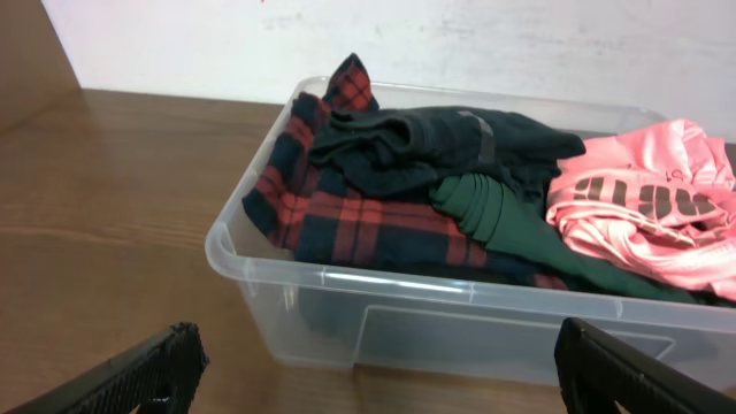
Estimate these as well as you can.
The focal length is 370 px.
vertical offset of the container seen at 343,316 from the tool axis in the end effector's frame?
Down 9.9 centimeters.
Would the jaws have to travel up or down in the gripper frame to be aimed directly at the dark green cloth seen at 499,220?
Down.
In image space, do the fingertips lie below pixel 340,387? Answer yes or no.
No.
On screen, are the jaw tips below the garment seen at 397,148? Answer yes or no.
Yes.
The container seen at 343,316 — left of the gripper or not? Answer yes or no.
Yes.
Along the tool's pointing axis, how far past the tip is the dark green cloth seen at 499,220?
15.9 centimeters.
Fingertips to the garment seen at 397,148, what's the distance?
17.3 centimeters.
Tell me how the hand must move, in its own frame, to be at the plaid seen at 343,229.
Left 1.9 centimeters; down 5.4 centimeters; forward 15.4 centimeters.
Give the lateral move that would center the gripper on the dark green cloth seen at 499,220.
Right 9.0 centimeters.
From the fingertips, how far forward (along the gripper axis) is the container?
11.7 centimeters.
